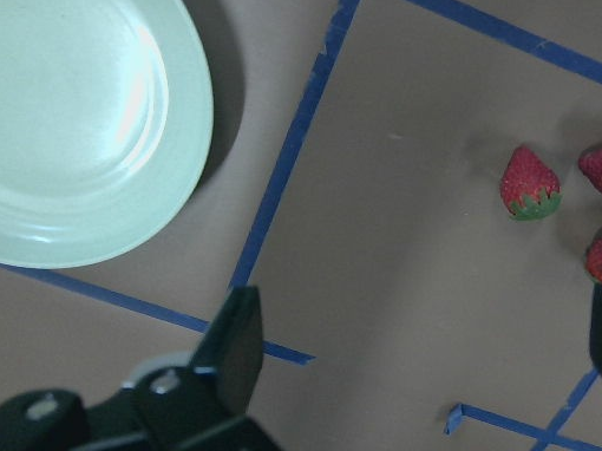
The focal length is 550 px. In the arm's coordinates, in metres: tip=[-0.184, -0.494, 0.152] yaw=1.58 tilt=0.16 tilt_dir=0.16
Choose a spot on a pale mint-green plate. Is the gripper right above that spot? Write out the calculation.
Pale mint-green plate: at (106, 96)
Spot straight below the gripper: (404, 137)
Gap right in the image ≈ -0.156 m
Gap up in the image ≈ 0.027 m
Image right, in the arm's axes = (cos(yaw), sin(yaw)) = (cos(1.58), sin(1.58)) = (-0.009, 1.000)
Image up, in the arm's axes = (-sin(yaw), cos(yaw)) = (-1.000, -0.009)
Move = gap right × image right + gap up × image up = -0.156 × (-0.009, 1.000) + 0.027 × (-1.000, -0.009) = (-0.026, -0.156) m
Target = tip + move = (-0.184, -0.494) + (-0.026, -0.156) = (-0.210, -0.650) m
Length of the move = √((-0.026)² + (-0.156)²) = 0.158 m
Lined up (within 0.02 m)? 0.158 ≥ 0.02, so no
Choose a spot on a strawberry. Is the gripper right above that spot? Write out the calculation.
Strawberry: at (531, 196)
Spot straight below the gripper: (404, 137)
Gap right in the image ≈ 0.065 m
Gap up in the image ≈ -0.025 m
Image right, in the arm's axes = (cos(yaw), sin(yaw)) = (cos(1.58), sin(1.58)) = (-0.009, 1.000)
Image up, in the arm's axes = (-sin(yaw), cos(yaw)) = (-1.000, -0.009)
Move = gap right × image right + gap up × image up = 0.065 × (-0.009, 1.000) + (-0.025) × (-1.000, -0.009) = (0.024, 0.065) m
Target = tip + move = (-0.184, -0.494) + (0.024, 0.065) = (-0.160, -0.429) m
Length of the move = √(0.024² + 0.065²) = 0.069 m
Lined up (within 0.02 m)? 0.069 ≥ 0.02, so no
